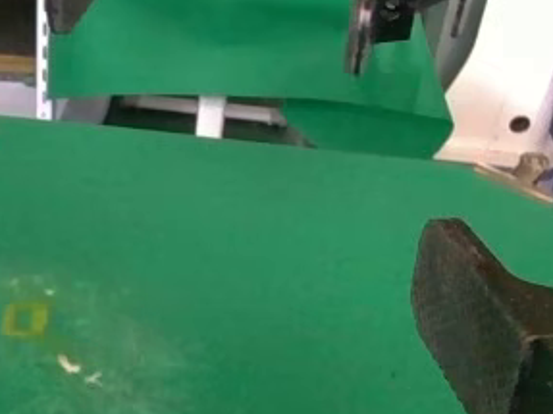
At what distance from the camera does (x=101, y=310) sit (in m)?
0.58

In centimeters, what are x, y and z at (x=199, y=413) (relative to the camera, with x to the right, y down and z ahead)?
(-4.9, 12.6, 51.9)

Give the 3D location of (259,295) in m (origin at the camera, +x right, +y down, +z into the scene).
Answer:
(-0.016, 0.064, 0.625)

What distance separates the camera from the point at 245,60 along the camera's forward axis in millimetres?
1343

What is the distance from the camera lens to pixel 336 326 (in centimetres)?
61.4

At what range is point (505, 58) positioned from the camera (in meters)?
1.91

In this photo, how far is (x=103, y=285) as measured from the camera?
1.971 ft

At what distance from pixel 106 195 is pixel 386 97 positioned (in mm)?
694

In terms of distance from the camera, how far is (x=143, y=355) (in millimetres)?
550

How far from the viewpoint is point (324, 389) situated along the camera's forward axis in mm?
559

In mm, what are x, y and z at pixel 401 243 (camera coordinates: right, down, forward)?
(95, 29, 713)

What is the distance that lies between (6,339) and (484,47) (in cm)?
156.2

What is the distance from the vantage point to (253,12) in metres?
1.30

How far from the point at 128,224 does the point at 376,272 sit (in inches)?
7.68

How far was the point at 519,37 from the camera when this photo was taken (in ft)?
6.21
